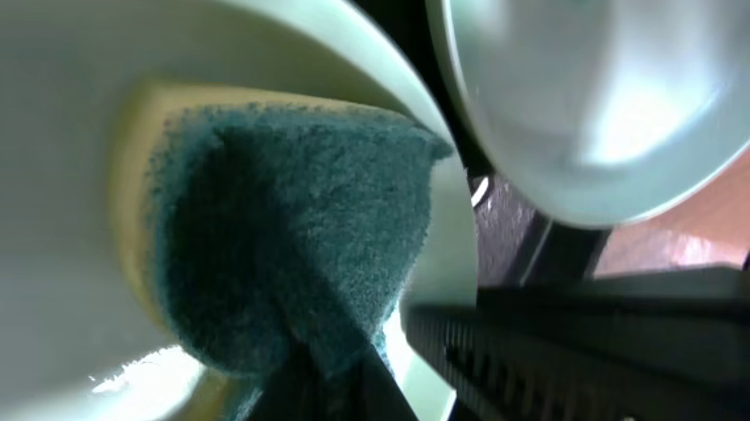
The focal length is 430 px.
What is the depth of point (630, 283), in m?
0.10
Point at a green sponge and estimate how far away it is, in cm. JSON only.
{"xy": [290, 219], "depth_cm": 8.5}
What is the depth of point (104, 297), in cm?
9.6
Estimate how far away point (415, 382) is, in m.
0.13
